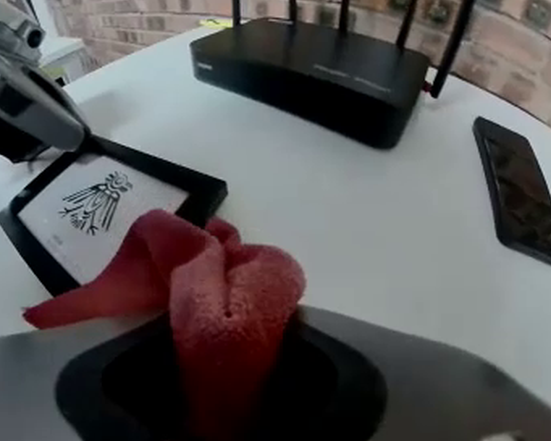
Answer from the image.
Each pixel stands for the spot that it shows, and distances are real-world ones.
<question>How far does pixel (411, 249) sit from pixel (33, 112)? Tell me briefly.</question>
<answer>I'd say 27.7 cm.</answer>
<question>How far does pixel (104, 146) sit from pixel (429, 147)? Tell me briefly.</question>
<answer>I'd say 29.5 cm.</answer>
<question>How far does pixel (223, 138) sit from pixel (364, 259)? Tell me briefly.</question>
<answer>I'd say 14.6 cm.</answer>
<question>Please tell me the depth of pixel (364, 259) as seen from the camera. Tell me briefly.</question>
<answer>About 14.9 cm from the camera.</answer>
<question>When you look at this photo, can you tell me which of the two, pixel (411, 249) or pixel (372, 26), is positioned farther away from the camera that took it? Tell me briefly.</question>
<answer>My answer is pixel (372, 26).</answer>
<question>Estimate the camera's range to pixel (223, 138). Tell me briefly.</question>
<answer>It's roughly 20.0 cm from the lens.</answer>
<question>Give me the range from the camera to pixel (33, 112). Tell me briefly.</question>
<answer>About 10.9 cm from the camera.</answer>
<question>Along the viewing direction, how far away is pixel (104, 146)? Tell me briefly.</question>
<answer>I'd say 16.7 cm.</answer>
